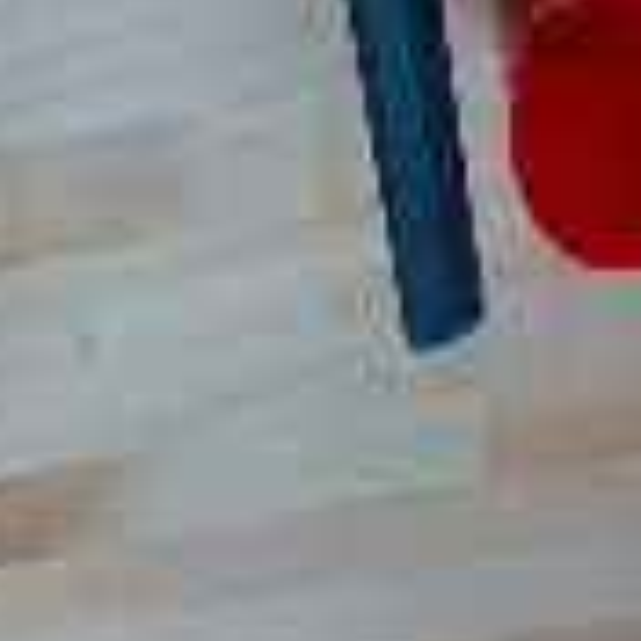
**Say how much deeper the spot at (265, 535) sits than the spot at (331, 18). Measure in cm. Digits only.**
7.1

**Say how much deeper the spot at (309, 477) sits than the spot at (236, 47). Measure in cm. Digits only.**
6.1

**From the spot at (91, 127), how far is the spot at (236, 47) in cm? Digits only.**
5.7

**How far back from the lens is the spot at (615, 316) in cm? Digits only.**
35.0

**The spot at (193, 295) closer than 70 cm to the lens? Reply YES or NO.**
YES.

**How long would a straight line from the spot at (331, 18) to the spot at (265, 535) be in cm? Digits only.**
16.4

